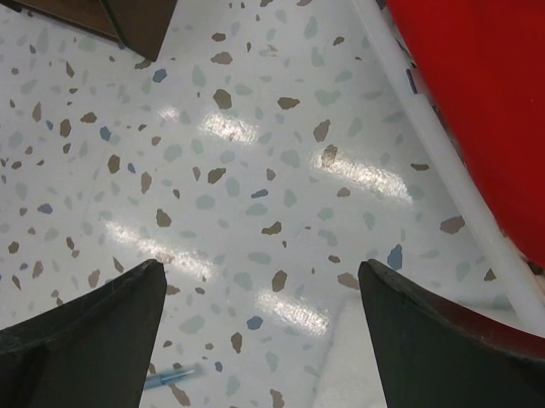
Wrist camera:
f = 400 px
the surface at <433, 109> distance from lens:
23 cm.
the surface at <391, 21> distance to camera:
24 cm.
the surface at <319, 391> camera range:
32 cm.
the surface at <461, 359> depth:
7 cm.
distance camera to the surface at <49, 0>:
37 cm.
